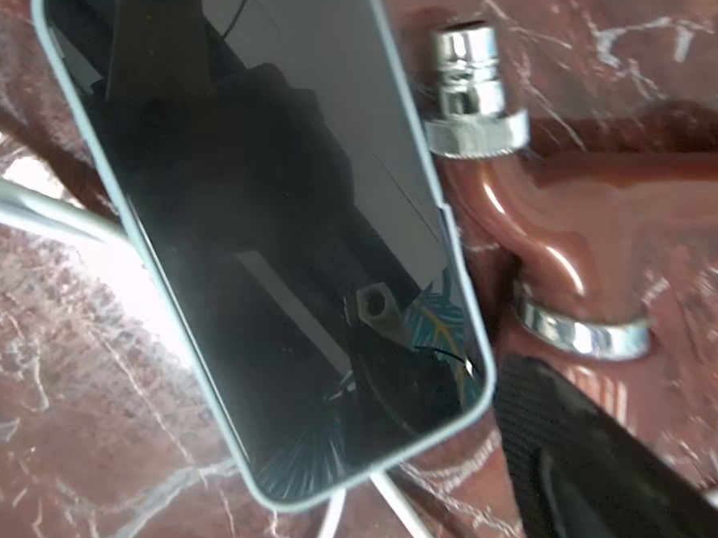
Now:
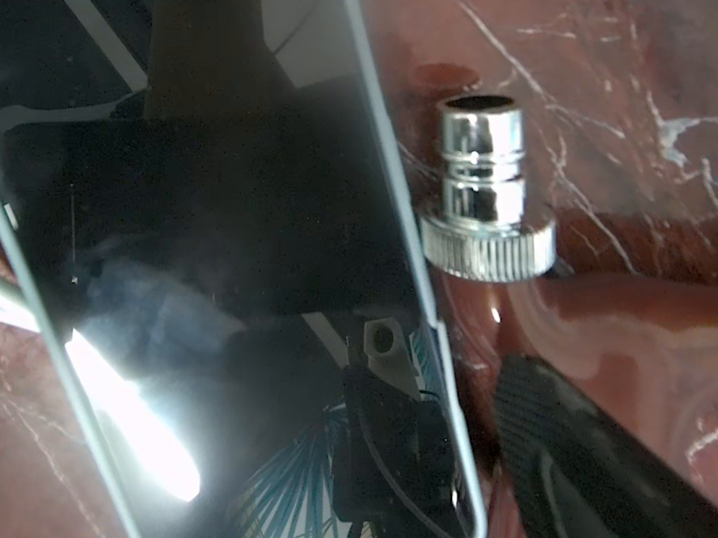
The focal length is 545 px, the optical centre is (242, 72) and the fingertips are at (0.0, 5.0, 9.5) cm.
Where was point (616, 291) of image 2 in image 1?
[576, 162]
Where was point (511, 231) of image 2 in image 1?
[493, 117]
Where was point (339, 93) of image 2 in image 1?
[356, 26]
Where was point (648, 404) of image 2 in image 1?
[608, 246]
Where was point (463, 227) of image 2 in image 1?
[457, 120]
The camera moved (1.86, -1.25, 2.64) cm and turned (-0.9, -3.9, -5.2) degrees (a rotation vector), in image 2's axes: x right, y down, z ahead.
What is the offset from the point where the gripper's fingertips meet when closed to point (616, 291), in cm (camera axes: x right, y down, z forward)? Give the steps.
In image 1: (576, 162)
Lens distortion: small
Without the rotation = (576, 162) rotated by (0.9, 3.9, 5.2) degrees = (618, 190)
Shift in y = 190 − 291 = -101 px
Pixels from centre = 190 − 72 = 118 px
Depth = (focal length × move down − pixels from centre × move ahead) ÷ shift = (545 × (-1.25) − 118 × 2.64) ÷ (-101) = (-681.25 − 311.52) ÷ (-101) = -992.77 ÷ (-101) = 9.8 cm
Right of the camera ≈ 6.8 cm
Down from the camera ≈ 3.7 cm
Offset = (right, down, depth) − fingertips = (6.8, 3.7, 9.8) − (0.0, 5.0, 9.5) = (6.8, -1.3, 0.3) cm
Would closing now pinch that exact spot? no
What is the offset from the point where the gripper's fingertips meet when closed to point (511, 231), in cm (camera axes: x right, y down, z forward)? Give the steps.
In image 1: (493, 117)
Lens distortion: small
Without the rotation = (493, 117) rotated by (0.9, 3.9, 5.2) degrees = (534, 135)
Shift in y = 135 − 231 = -96 px
Pixels from centre = 135 − 72 = 63 px
Depth = (focal length × move down − pixels from centre × move ahead) ÷ shift = (545 × (-1.25) − 63 × 2.64) ÷ (-96) = (-681.25 − 166.32) ÷ (-96) = -847.57 ÷ (-96) = 8.8 cm
Right of the camera ≈ 4.4 cm
Down from the camera ≈ 2.4 cm
Offset = (right, down, depth) − fingertips = (4.4, 2.4, 8.8) − (0.0, 5.0, 9.5) = (4.4, -2.6, -0.7) cm
Would closing now pinch that exact spot? no
